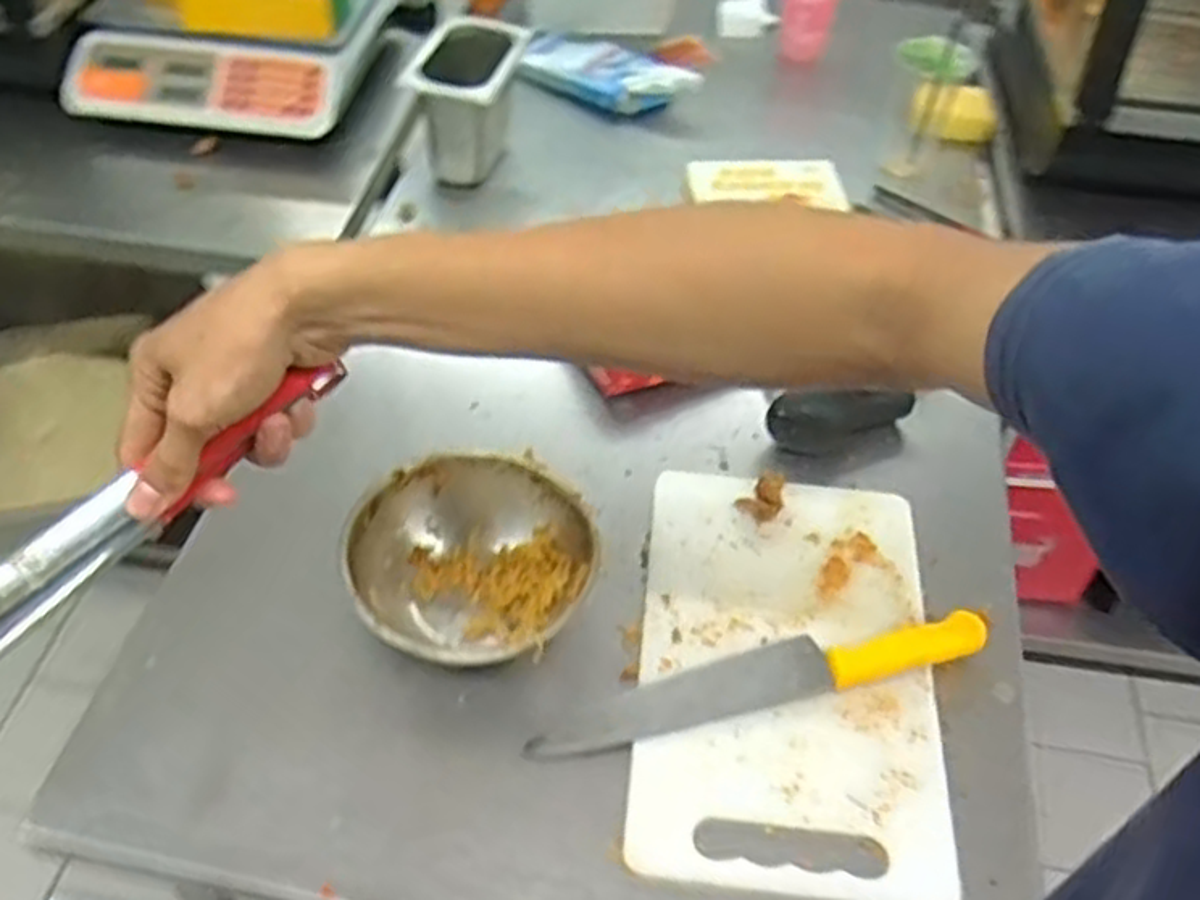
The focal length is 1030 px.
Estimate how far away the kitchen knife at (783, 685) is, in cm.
79.4
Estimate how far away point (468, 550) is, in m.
0.786
